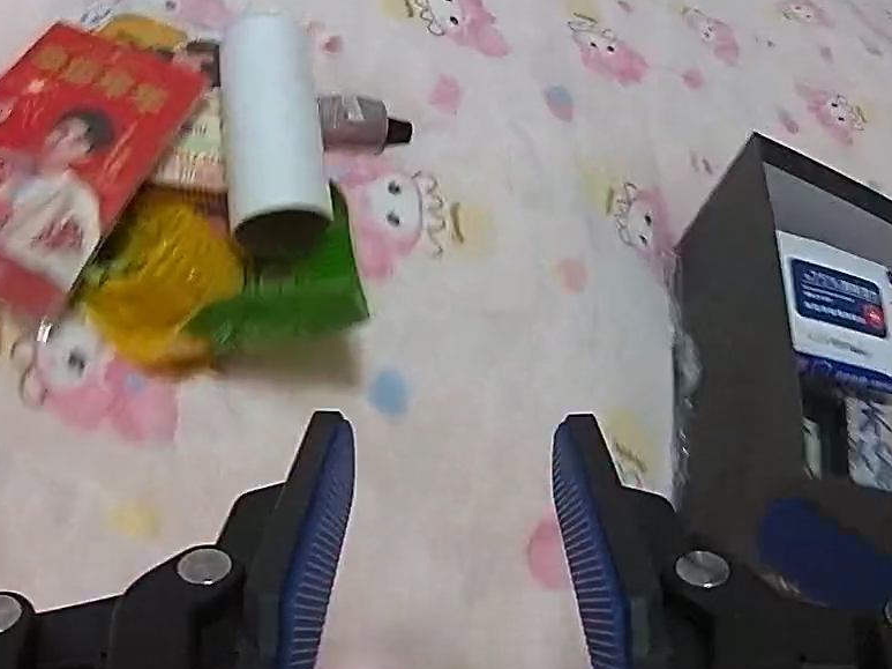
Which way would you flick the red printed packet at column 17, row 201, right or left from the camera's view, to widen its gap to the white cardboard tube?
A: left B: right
A

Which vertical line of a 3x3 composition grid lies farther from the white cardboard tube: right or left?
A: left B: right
B

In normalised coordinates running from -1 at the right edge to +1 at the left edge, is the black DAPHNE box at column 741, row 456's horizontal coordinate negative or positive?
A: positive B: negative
B

